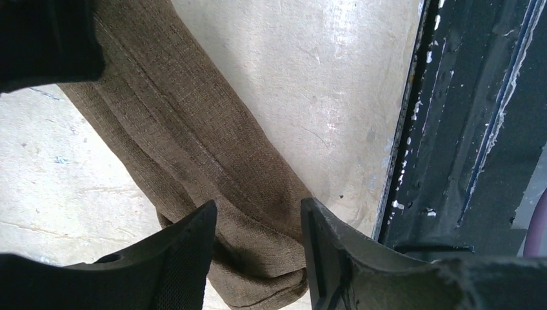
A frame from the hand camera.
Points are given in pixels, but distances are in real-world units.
the spot at 257,252 ↔ the spot at 397,161 distance: 12.1 cm.
3D distance between the spot at 112,179 and the spot at 79,243: 5.9 cm.
dist the spot at 256,149 to the spot at 287,48: 6.5 cm.
the spot at 397,161 depth estimate: 20.6 cm.
